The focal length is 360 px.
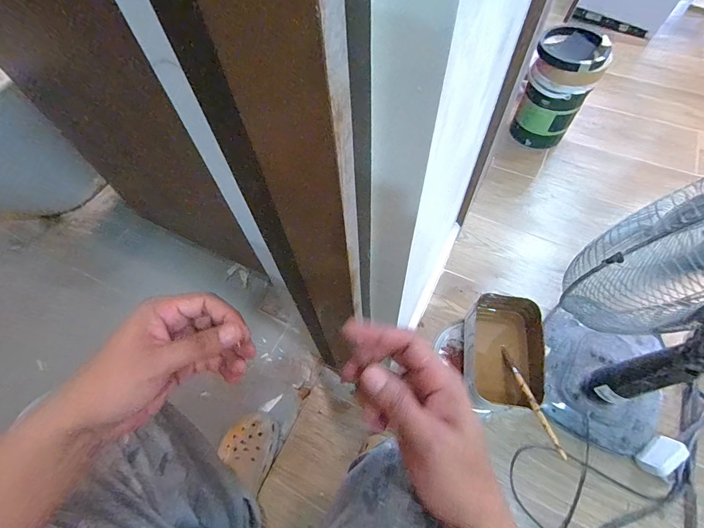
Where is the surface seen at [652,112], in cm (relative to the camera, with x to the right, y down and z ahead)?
(108.4, -54.6, 129.2)

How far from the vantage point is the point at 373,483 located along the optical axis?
331mm

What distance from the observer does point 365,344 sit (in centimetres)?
26.8

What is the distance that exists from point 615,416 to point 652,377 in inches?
7.39

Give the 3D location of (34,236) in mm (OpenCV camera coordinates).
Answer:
(-964, -85, 1088)

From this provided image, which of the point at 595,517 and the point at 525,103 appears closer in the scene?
the point at 595,517

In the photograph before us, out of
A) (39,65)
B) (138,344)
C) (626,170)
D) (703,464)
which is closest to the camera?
(138,344)

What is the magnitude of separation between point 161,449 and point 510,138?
123.0 centimetres

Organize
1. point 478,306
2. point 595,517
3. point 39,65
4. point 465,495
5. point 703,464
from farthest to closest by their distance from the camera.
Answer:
1. point 39,65
2. point 703,464
3. point 595,517
4. point 478,306
5. point 465,495

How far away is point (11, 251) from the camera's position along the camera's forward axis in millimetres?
1084

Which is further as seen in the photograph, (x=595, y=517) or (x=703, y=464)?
(x=703, y=464)

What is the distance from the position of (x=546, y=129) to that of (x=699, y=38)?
1013 millimetres

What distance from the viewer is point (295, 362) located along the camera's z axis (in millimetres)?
858

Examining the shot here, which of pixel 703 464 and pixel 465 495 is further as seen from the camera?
pixel 703 464

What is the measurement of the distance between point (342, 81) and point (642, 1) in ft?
6.80

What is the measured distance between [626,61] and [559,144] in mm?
658

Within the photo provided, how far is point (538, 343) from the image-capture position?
57.9 cm

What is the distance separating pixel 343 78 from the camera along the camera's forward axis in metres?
0.16

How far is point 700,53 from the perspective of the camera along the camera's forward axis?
4.672 feet

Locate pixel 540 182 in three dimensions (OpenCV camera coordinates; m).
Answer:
(0.597, -0.258, 1.135)

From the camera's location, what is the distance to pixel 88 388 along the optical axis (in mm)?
241

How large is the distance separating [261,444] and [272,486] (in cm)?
9.3

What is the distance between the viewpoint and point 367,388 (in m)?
0.25
